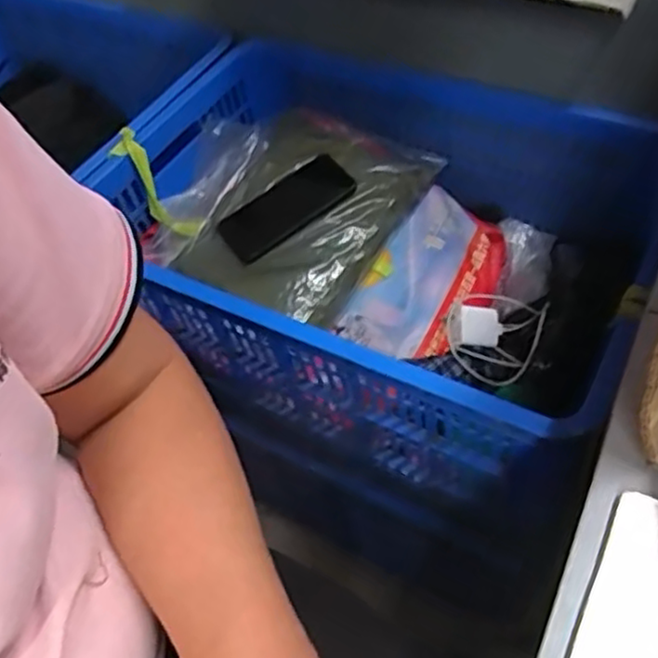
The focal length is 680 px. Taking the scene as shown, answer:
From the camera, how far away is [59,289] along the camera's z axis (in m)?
0.304

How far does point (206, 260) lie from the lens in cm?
83.8

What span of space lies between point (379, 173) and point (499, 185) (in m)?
0.156

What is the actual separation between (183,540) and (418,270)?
543 mm

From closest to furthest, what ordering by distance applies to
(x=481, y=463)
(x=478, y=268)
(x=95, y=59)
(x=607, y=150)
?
(x=481, y=463), (x=607, y=150), (x=478, y=268), (x=95, y=59)

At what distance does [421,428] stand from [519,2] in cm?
42.4

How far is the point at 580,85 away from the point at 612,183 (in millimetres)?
142

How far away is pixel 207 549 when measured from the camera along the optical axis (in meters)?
0.331

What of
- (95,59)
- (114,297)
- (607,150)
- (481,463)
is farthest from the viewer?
(95,59)

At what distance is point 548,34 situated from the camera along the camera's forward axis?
0.651 m

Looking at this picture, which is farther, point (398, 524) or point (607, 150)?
point (398, 524)

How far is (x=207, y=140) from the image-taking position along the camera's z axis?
87.6 centimetres

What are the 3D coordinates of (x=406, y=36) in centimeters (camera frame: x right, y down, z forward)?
(9.0, -33.7, 76.4)

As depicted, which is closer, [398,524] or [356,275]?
[356,275]

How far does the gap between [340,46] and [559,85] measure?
300mm

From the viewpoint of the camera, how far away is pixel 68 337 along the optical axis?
0.316m

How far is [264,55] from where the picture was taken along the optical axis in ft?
3.052

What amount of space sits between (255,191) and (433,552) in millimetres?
508

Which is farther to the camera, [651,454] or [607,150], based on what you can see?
[607,150]

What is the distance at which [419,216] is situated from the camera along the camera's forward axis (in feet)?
2.826

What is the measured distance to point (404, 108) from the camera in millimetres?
851

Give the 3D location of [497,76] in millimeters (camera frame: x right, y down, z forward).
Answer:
(191, -285, 746)

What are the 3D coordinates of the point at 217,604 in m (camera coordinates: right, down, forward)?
(-0.049, 0.122, 0.318)
